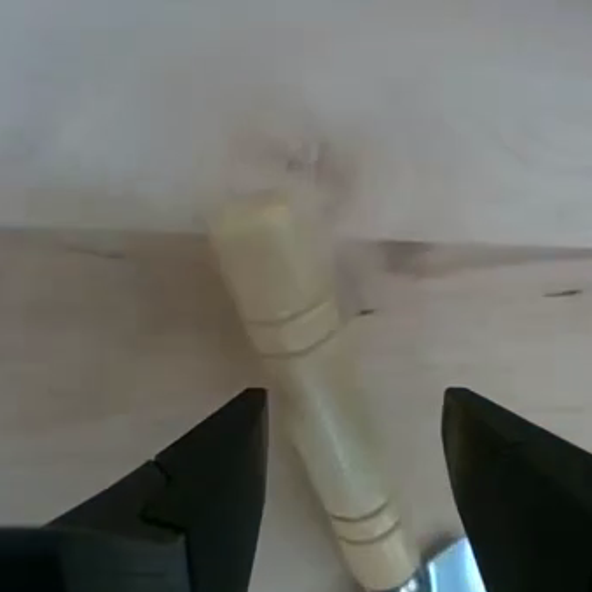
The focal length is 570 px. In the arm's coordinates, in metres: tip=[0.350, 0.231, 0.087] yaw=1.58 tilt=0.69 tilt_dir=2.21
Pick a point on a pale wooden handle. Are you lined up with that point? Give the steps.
Pale wooden handle: pixel (309, 393)
Going straight down, the gripper lands at: (328, 412)
Error right in the picture ≈ -0.004 m
Error up in the picture ≈ 0.004 m
Picture right, in the arm's axes = (cos(yaw), sin(yaw)) = (cos(1.58), sin(1.58)) = (-0.009, 1.000)
Picture up, in the arm's axes = (-sin(yaw), cos(yaw)) = (-1.000, -0.009)
Move = error right × picture right + error up × picture up = -0.004 × (-0.009, 1.000) + 0.004 × (-1.000, -0.009) = (-0.004, -0.004) m
Goal = tip + move = (0.350, 0.231) + (-0.004, -0.004) = (0.346, 0.227) m
Distance to move = √((-0.004)² + (-0.004)²) = 0.006 m
Lined up (within 0.02 m)? 0.006 < 0.02, so yes
